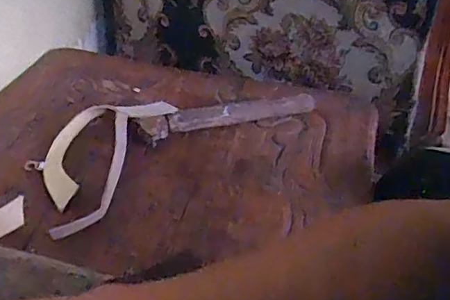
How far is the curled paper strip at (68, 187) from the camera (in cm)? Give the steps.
Endpoints: (151, 102), (56, 239)
True span ≈ 17.3 cm
Span in pixels = √((151 - 56)² + (239 - 102)²) = 167 px
Focal length ≈ 520 px
Depth = focal length × true span / span in pixels = 520 × 17.3 / 167 = 53.9 cm
